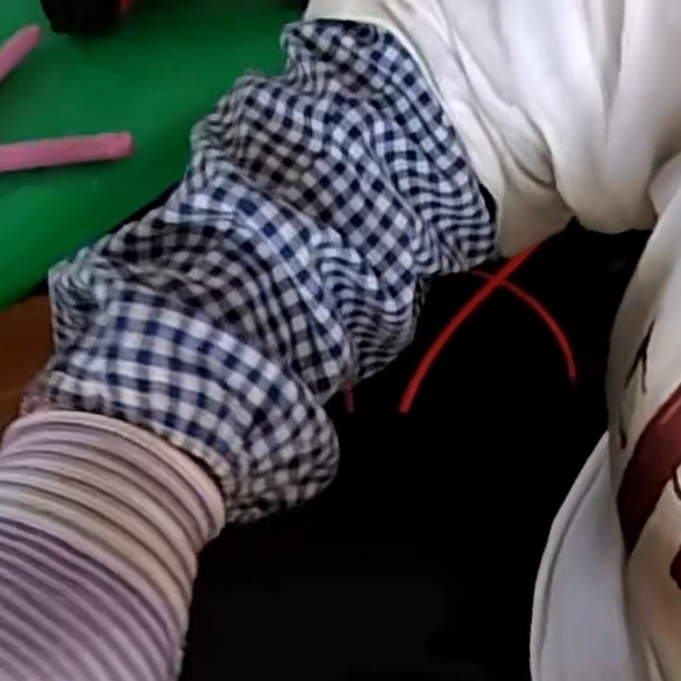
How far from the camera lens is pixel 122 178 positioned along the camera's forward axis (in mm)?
525

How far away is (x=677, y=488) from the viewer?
0.852 feet

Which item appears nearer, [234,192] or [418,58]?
[234,192]

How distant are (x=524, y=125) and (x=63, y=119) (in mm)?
332

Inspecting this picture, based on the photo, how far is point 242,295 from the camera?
0.26 meters

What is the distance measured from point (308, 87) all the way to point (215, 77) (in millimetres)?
279

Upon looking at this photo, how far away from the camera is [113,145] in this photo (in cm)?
50.0

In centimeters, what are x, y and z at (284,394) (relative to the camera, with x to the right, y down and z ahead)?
(-1.5, 1.4, 25.0)

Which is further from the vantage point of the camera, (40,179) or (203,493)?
(40,179)

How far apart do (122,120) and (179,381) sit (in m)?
0.35

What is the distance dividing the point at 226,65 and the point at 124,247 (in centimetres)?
32.3

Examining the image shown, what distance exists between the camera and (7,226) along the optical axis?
0.50 m

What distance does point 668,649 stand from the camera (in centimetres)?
28.4

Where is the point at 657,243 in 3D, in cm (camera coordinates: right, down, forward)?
(9.9, -3.1, 29.4)

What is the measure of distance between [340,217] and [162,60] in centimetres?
32.7

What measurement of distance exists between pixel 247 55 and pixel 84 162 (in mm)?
131

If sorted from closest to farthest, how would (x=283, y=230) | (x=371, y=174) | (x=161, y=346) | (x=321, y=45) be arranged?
(x=161, y=346) < (x=283, y=230) < (x=371, y=174) < (x=321, y=45)

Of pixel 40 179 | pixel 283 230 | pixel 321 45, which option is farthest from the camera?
pixel 40 179

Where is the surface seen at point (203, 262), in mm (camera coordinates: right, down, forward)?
(-40, -23, 266)

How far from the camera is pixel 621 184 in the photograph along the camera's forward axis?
0.31 metres

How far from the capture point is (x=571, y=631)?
363 millimetres

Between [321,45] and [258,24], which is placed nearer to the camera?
[321,45]

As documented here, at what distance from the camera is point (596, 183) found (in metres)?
0.31
